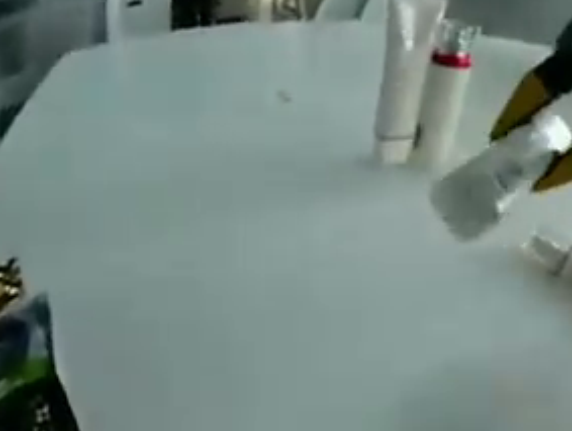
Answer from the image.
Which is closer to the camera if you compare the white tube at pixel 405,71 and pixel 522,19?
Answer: white tube at pixel 405,71
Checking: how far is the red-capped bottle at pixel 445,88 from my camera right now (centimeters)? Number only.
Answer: 40.1
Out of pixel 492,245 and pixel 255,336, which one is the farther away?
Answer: pixel 492,245
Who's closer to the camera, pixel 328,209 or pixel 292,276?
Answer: pixel 292,276
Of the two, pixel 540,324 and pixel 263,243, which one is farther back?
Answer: pixel 263,243
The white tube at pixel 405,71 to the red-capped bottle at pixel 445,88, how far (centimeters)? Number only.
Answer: 5.0
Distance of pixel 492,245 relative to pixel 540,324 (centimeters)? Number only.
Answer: 9.4
